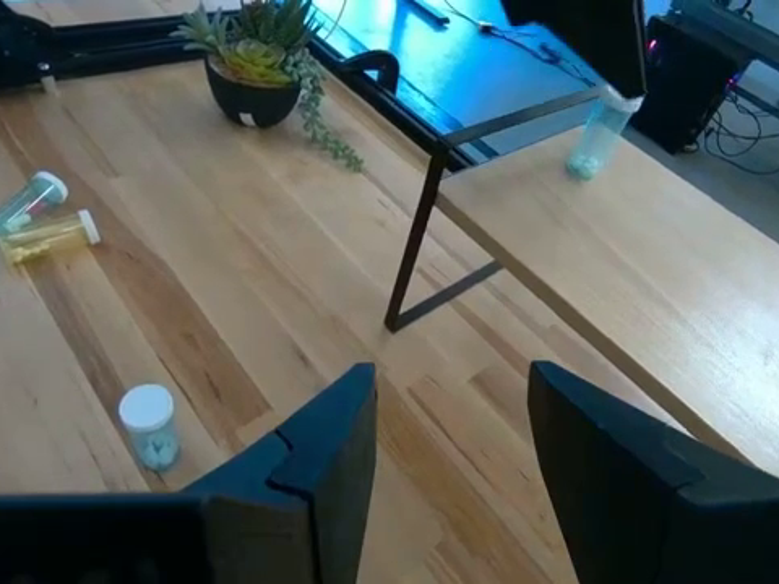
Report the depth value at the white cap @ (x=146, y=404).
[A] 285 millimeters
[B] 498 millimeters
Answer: A
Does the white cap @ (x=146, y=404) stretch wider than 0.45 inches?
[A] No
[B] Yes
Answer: B
